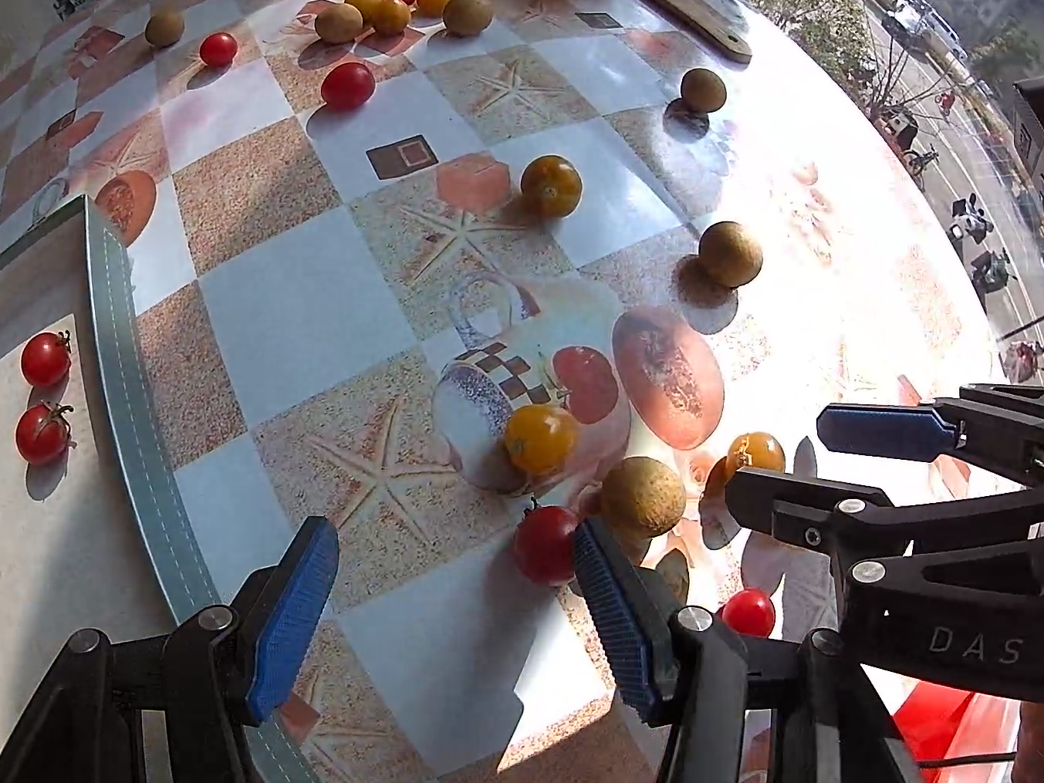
Input: Does the yellow tomato at column 540, row 437 stretch wider than 4cm? Write 1 for yes and 0 for no.
Output: 0
Input: In three-dimensional space, how far apart are the tan longan at column 644, row 495 and the yellow tomato at column 540, row 437?
Output: 3.4cm
Input: Not the pixel distance, the real one: how far is the red tomato at column 544, row 544 from the white tray at column 112, row 305?
Output: 16.3cm
